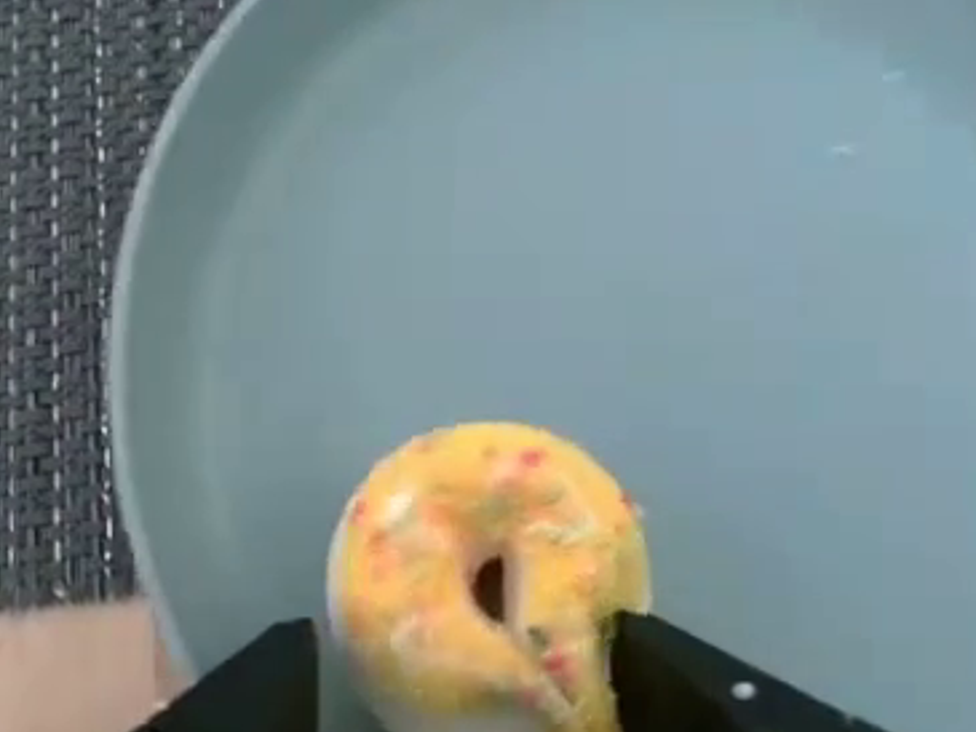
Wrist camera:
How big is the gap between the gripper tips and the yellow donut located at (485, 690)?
0.011 meters.

